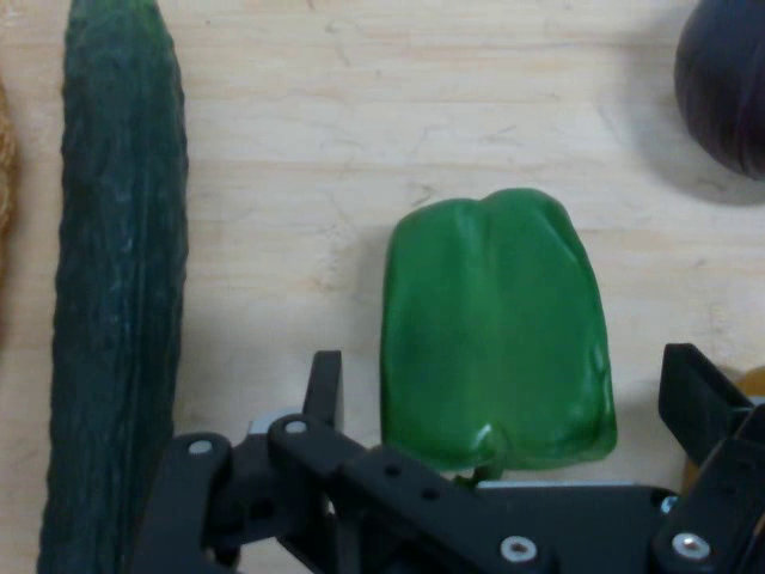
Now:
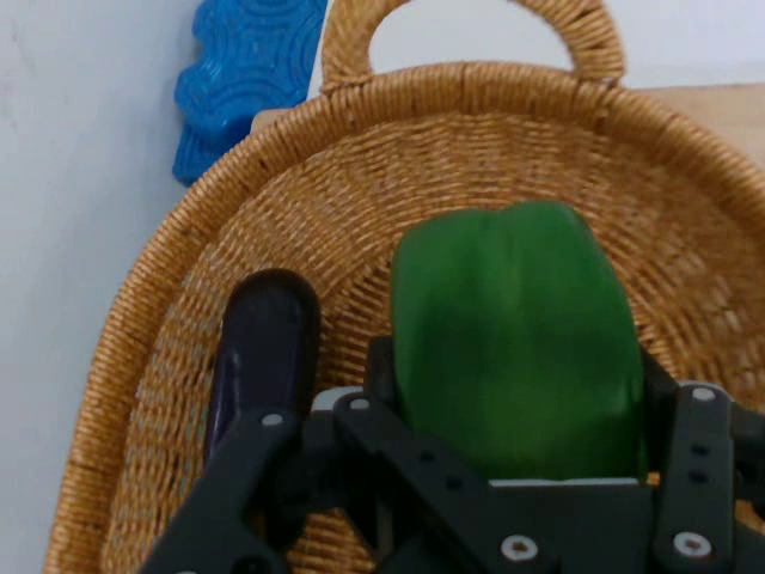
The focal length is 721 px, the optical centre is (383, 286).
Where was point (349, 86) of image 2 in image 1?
out of view
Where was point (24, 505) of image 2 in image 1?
out of view
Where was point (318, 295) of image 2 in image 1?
out of view
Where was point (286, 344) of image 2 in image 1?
out of view
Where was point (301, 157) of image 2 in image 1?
out of view
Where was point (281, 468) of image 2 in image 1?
on the gripper
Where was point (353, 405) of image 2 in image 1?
on the gripper
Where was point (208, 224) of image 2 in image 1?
out of view
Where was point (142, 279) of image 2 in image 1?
out of view
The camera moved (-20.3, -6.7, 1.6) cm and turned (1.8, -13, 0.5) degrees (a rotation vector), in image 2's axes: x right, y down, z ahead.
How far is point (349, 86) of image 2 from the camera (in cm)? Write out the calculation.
Match in image 1: out of view, so can't triangulate
Estimated depth ≈ 26.6 cm
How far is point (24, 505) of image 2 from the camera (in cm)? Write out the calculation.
Match in image 1: out of view, so can't triangulate
Estimated depth ≈ 48.6 cm
